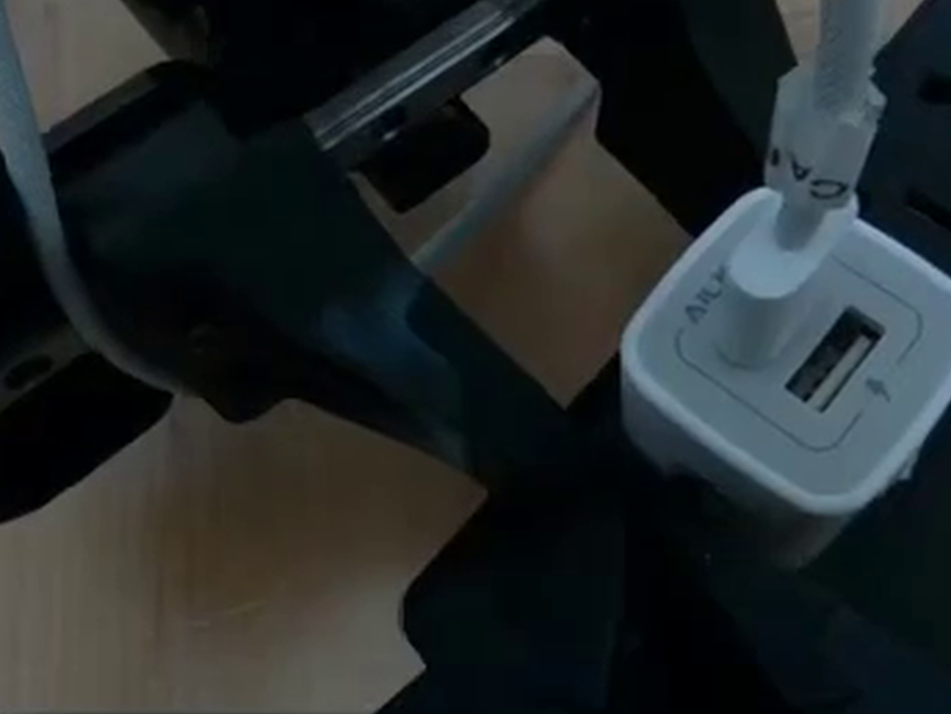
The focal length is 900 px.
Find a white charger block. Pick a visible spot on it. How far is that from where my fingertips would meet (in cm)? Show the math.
Where the fingertips would meet: at (633, 521), depth ≈ 10.9 cm
White charger block: at (797, 430), depth ≈ 9.9 cm
Forward = object depth − fingertip depth = 9.9 − 10.9 = -1.0 cm
Right of the fingertips ≈ 1.7 cm
Down from the fingertips ≈ -1.2 cm
Total distance = √(forward² + right² + down²) = √((-1.0)² + 1.7² + (-1.2)²) = 2.3 cm
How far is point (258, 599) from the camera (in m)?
0.149
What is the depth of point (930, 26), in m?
0.173
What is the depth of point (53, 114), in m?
0.195
